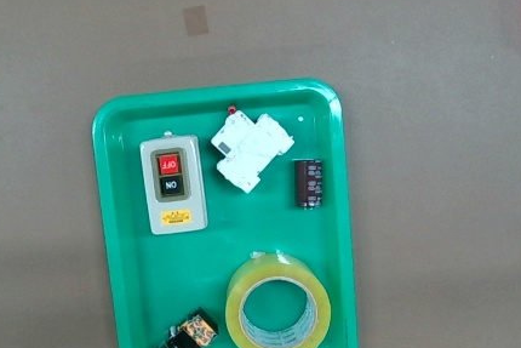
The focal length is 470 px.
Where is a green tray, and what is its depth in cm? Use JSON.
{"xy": [132, 273], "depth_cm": 52.4}
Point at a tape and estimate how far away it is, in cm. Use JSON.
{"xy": [280, 308], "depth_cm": 54.1}
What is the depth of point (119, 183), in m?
0.51
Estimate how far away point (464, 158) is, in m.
0.52
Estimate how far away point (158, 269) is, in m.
0.54
